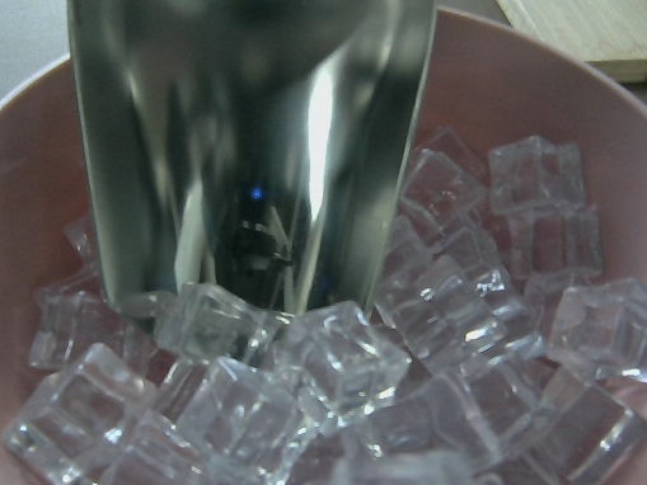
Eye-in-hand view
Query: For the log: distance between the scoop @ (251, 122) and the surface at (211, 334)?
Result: 6.3 cm
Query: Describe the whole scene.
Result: A shiny metal scoop reaches down into a pink bowl filled with clear, ice-like cubes. Some of the cubes sit at the tip of the scoop. Part of a light wooden item is visible outside the bowl at the top right.
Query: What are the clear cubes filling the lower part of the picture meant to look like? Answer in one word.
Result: Ice
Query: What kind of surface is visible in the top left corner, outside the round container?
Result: A plain grey surface
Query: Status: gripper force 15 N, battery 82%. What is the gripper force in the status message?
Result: 15 N
